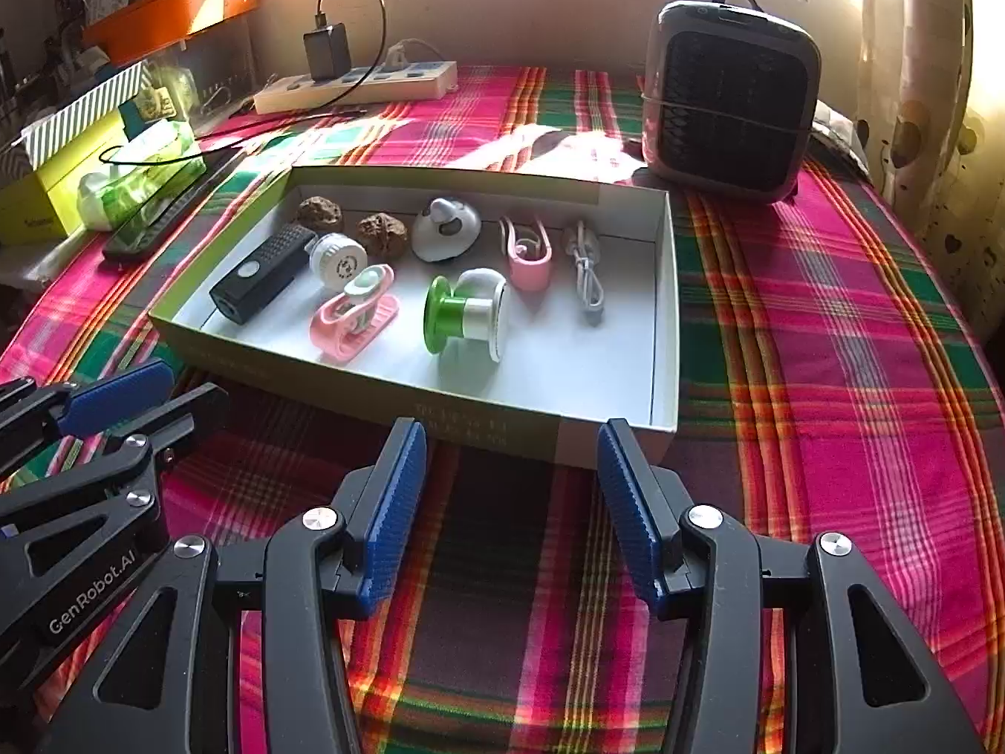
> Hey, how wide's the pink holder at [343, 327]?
approx. 26mm
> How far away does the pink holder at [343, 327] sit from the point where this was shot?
approx. 190mm
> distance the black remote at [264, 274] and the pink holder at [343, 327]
approx. 65mm
